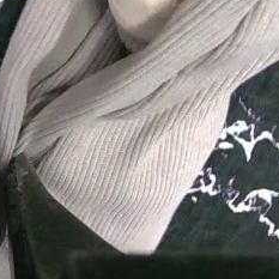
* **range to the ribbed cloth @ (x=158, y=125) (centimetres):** 14.6
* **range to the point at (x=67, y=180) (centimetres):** 14.9
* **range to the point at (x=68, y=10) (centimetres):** 13.2
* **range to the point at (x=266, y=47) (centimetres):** 12.7
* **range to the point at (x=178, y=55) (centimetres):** 12.2
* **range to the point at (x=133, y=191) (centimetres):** 15.5
